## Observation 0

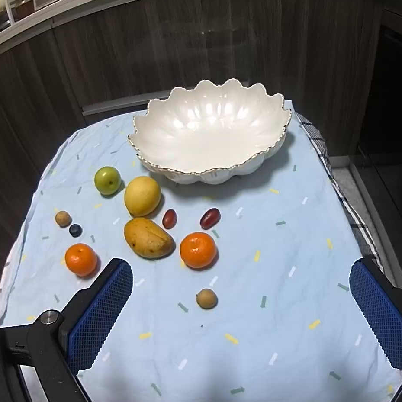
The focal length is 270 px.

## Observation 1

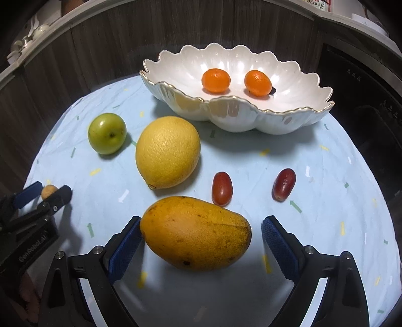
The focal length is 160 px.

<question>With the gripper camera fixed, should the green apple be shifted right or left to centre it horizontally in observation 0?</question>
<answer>Right</answer>
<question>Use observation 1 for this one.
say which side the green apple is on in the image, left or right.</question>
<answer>Left</answer>
